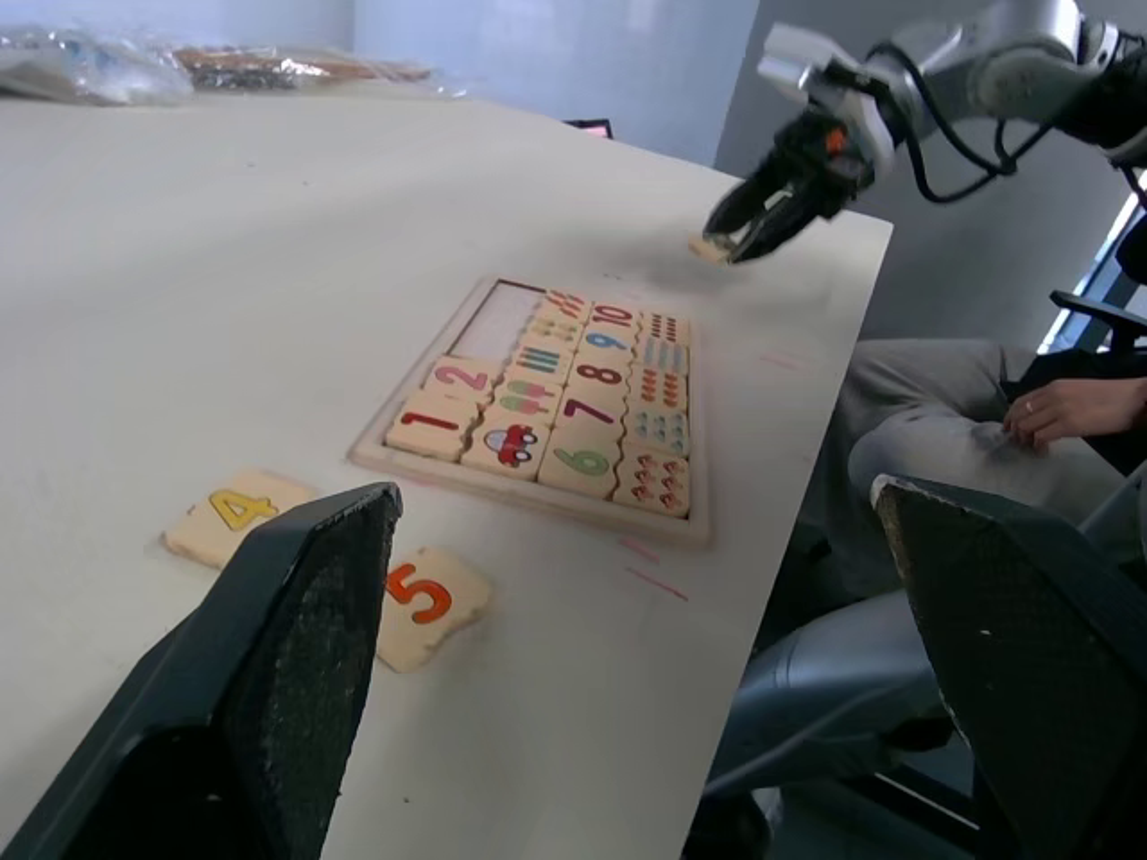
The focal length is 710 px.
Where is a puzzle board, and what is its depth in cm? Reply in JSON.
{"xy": [556, 402], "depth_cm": 29.5}
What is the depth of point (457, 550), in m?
0.217
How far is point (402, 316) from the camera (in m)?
0.341
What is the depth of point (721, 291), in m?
0.472
